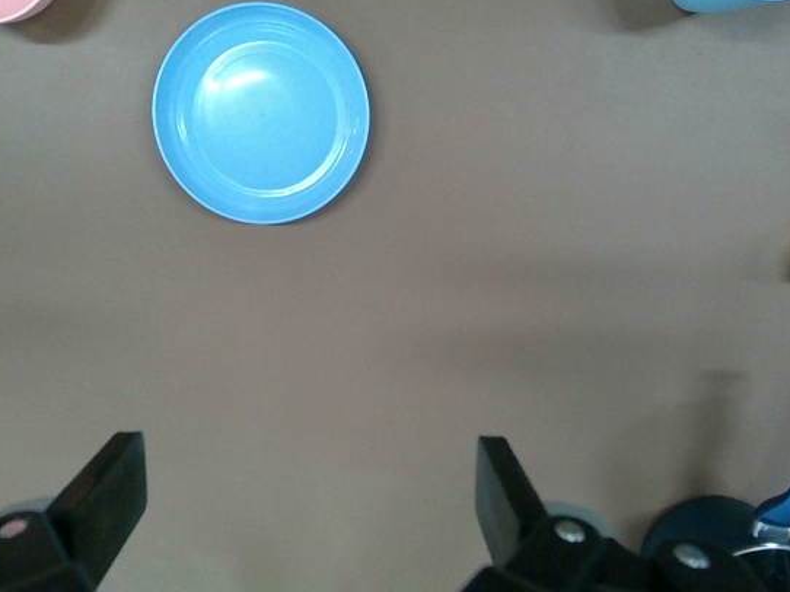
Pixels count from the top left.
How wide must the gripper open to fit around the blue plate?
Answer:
I'd say 20.1 centimeters.
